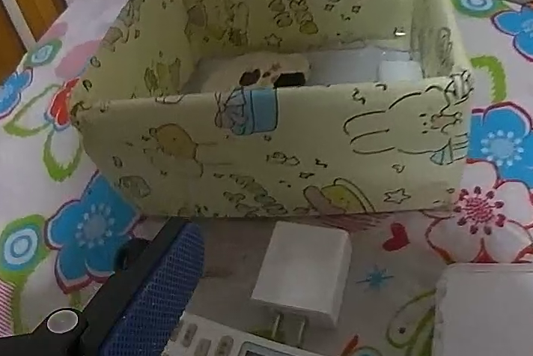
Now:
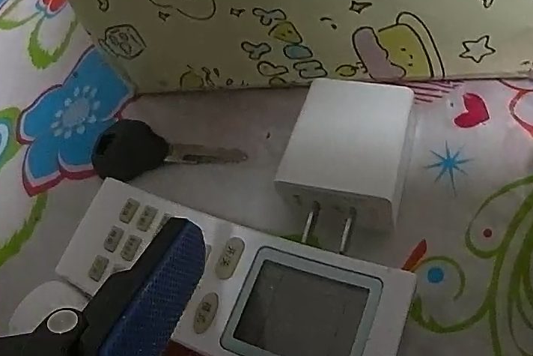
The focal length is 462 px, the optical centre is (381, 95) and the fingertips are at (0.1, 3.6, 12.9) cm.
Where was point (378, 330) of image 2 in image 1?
out of view
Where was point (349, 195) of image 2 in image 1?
[301, 310]
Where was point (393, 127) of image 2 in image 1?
[331, 262]
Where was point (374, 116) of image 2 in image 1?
[318, 255]
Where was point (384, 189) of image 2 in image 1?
[325, 306]
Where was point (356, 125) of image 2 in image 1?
[305, 262]
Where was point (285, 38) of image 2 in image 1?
[255, 191]
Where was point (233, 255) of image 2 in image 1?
[226, 347]
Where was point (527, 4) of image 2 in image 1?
[430, 168]
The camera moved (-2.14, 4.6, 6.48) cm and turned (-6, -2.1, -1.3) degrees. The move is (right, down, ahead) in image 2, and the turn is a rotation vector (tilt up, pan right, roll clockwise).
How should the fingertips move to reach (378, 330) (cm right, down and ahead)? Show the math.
Match in image 1: out of view, so can't triangulate
Depth ≈ 11.7 cm
Right of the camera ≈ -0.1 cm
Down from the camera ≈ 6.5 cm
From the fingertips = (right, down, depth) - fingertips = (-0.1, 6.5, 11.7) - (0.1, 3.6, 12.9) = (-0.2, 2.9, -1.2) cm
Between the fingers? no
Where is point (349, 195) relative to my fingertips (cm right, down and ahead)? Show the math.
Match in image 1: (301, 310)
Lens distortion: too large to triangulate
Depth ≈ 14.3 cm
Right of the camera = (x - centre x) * depth / focal length = (349 - 381) * 14.3 / 462 = -1.0 cm
Down from the camera = (y - centre y) * depth / focal length = (195 - 95) * 14.3 / 462 = 3.1 cm
From the fingertips = (right, down, depth) - fingertips = (-1.0, 3.1, 14.3) - (0.1, 3.6, 12.9) = (-1.1, -0.5, 1.4) cm
Between the fingers? maybe
